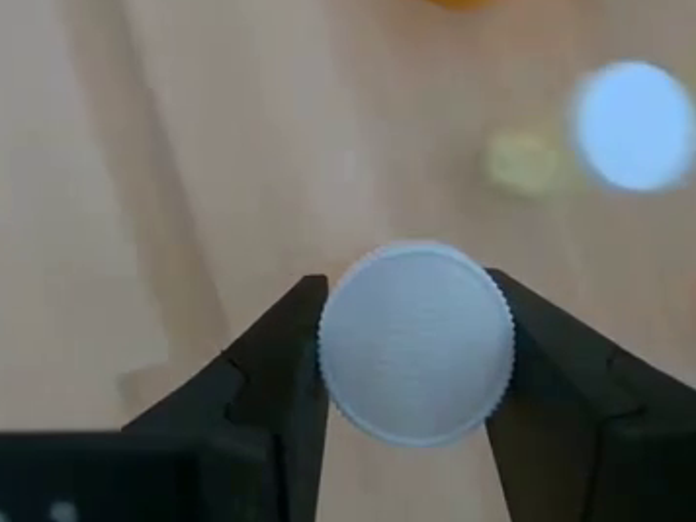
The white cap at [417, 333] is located 0.023 meters from the end effector's fingertips.
